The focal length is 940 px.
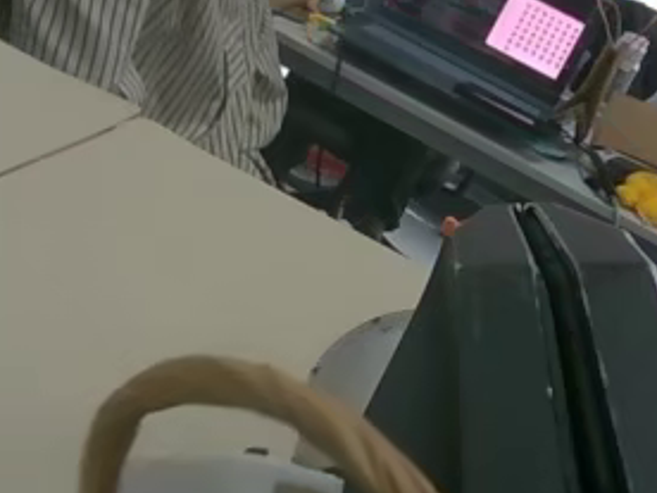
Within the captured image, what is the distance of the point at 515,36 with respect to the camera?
1.376 meters

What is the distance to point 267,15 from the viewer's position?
1.175m

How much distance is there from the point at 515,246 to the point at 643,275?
1.1cm

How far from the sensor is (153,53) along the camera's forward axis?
1.133 m

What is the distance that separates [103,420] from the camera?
0.087 m

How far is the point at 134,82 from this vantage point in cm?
107.7

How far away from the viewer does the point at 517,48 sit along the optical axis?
4.524 feet

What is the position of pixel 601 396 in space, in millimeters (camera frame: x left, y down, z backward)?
(-19, 10, -65)

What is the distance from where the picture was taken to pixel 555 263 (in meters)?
0.078

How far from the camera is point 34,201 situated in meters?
0.565

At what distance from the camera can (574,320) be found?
71mm

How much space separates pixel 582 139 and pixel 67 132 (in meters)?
0.869

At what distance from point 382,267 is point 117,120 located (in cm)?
23.5

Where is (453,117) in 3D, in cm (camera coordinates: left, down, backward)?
(-16.7, -17.2, -123.4)

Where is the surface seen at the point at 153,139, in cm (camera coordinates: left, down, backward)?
(13.3, -8.3, -73.1)
